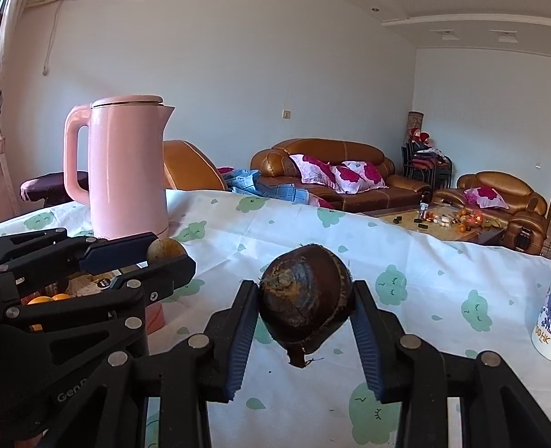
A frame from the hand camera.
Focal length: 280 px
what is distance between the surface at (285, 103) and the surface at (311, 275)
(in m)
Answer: 3.01
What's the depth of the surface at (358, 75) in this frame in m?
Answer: 3.21
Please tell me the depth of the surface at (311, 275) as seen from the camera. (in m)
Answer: 0.11
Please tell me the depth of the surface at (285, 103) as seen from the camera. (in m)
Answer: 2.81
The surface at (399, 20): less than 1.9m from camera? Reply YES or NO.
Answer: NO
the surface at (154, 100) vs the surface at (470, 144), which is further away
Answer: surface at (470, 144)
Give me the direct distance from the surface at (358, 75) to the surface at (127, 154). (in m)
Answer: 3.66
